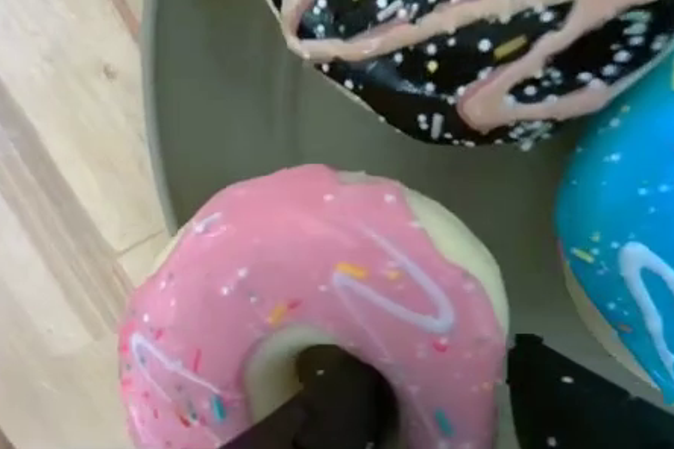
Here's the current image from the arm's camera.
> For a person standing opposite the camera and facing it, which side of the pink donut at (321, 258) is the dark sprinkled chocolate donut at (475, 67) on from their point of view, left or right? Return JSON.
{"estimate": "left"}
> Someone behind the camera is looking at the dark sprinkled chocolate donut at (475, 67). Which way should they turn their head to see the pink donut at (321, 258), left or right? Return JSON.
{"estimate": "left"}
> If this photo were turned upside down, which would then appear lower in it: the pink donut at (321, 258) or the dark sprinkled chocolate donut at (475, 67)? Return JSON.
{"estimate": "the dark sprinkled chocolate donut"}
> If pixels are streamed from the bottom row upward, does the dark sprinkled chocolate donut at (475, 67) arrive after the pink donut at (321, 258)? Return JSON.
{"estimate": "yes"}
